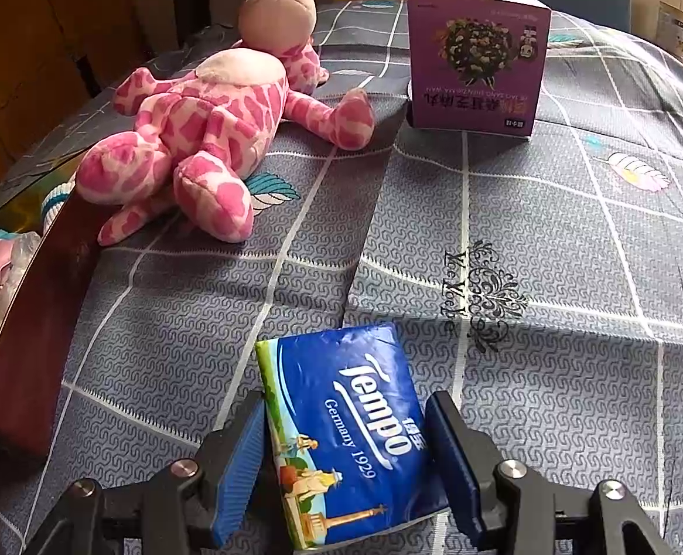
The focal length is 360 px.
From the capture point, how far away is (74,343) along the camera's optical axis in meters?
0.18

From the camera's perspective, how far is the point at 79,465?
0.13 m

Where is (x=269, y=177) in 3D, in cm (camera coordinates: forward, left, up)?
(23.9, 4.9, 6.9)

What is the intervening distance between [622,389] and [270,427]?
0.15 metres

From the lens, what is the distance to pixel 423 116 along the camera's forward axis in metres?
0.26

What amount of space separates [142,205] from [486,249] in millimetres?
228

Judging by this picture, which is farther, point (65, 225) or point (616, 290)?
point (65, 225)

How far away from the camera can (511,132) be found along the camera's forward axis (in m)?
0.26

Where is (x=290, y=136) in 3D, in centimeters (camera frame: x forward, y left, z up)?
(27.9, 4.2, 11.7)

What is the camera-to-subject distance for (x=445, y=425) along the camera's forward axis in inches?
3.70

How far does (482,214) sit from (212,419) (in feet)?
0.59

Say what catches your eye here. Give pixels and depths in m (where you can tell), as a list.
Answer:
- pink spotted plush (202, 127): 0.198 m
- purple box (478, 64): 0.215 m
- tray (33, 316)
- blue Tempo tissue pack (348, 421): 0.104 m

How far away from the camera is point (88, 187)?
0.16 meters

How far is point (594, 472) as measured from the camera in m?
0.10

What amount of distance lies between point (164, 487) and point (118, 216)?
22.0 centimetres

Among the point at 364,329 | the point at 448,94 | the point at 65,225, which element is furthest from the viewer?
the point at 448,94

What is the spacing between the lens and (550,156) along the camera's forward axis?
0.23 meters

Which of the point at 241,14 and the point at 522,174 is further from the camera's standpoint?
the point at 241,14
